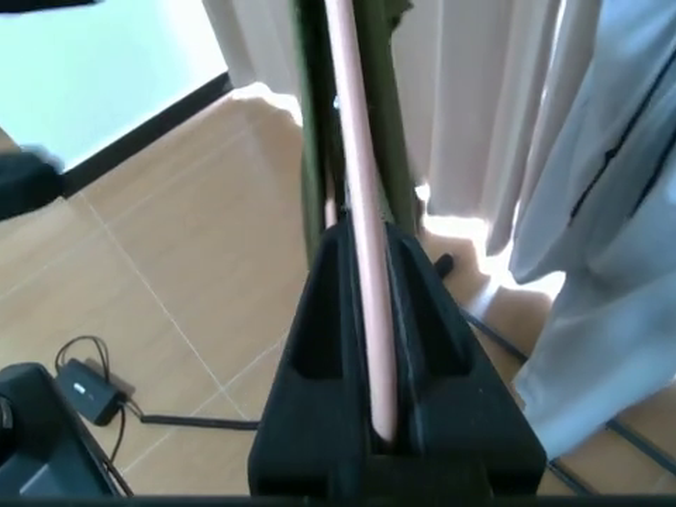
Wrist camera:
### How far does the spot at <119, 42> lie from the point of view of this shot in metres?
1.60

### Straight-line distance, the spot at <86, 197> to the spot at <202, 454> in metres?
1.11

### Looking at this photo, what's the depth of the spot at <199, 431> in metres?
1.13

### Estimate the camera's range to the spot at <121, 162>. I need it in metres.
1.76

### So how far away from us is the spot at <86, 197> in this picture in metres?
1.70

